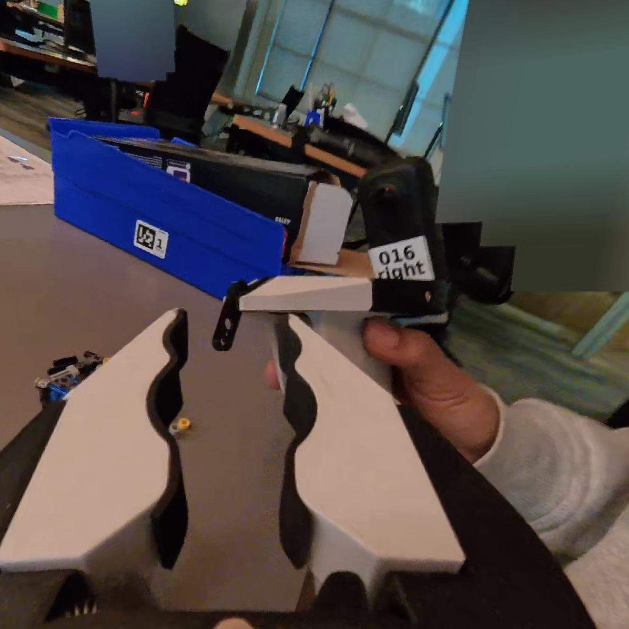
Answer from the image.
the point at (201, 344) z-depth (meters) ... 0.364
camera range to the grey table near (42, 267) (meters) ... 0.359
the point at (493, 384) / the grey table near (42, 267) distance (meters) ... 2.683
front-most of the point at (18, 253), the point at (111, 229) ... point at (18, 253)
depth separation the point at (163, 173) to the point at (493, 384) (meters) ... 2.276
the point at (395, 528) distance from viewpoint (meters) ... 0.068
